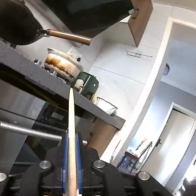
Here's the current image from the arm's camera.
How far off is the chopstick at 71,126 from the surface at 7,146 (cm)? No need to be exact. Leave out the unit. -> 40
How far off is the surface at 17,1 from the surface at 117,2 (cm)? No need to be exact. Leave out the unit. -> 85
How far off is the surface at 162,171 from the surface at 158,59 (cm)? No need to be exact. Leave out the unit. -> 332
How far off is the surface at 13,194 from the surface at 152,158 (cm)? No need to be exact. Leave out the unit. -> 413
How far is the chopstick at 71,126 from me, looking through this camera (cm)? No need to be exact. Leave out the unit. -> 13
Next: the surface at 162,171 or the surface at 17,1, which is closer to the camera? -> surface at 17,1
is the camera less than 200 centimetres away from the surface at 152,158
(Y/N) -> N
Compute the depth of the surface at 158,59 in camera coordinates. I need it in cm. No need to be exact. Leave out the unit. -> 122
